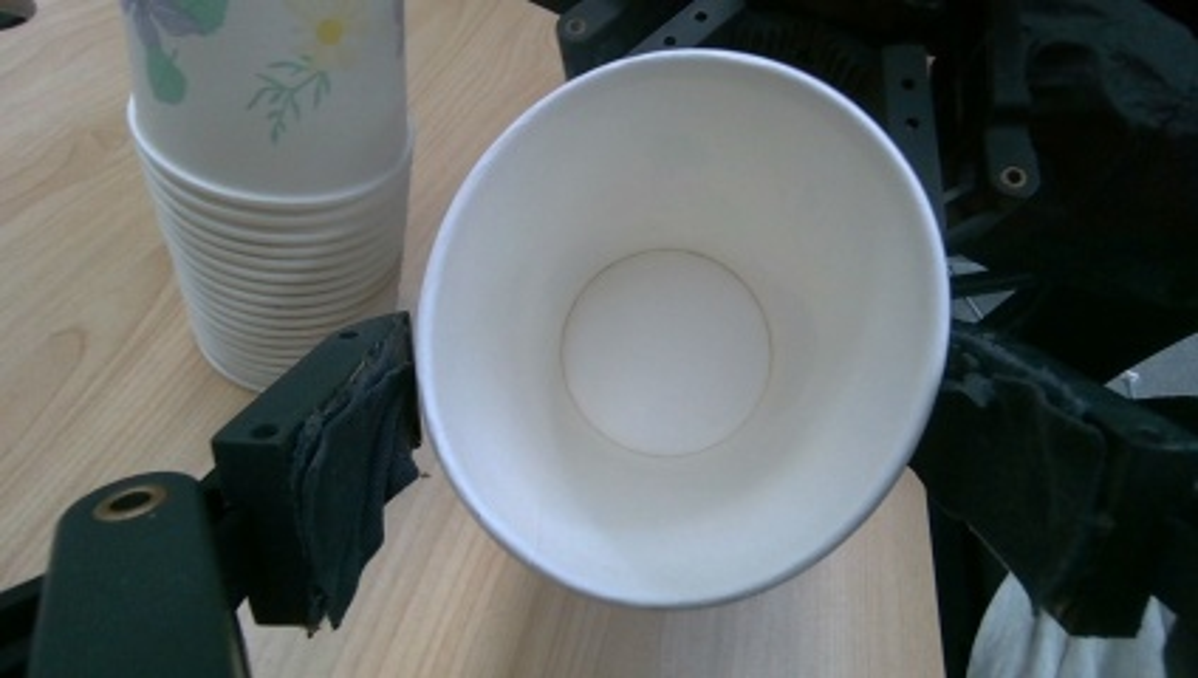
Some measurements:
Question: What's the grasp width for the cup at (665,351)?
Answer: around 2.7 in

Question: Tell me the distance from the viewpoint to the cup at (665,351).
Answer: around 5.0 in

